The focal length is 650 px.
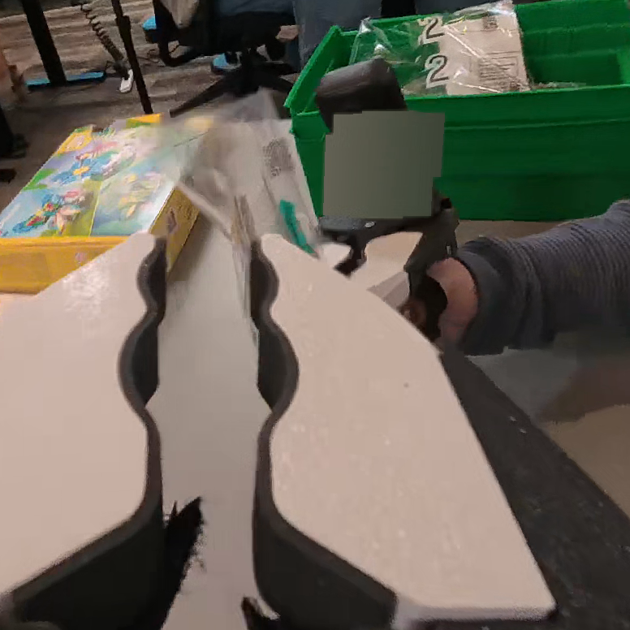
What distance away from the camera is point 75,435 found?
7.7 centimetres

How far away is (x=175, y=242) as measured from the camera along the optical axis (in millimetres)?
637

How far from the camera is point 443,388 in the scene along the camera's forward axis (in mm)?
94

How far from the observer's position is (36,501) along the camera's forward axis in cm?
6.9

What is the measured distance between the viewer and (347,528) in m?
0.073

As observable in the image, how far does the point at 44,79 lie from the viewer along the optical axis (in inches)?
133.26
